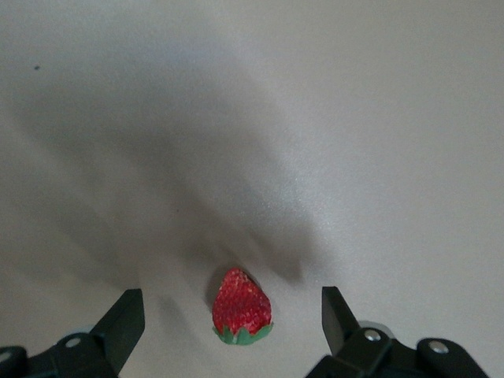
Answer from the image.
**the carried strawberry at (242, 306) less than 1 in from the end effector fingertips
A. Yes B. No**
A

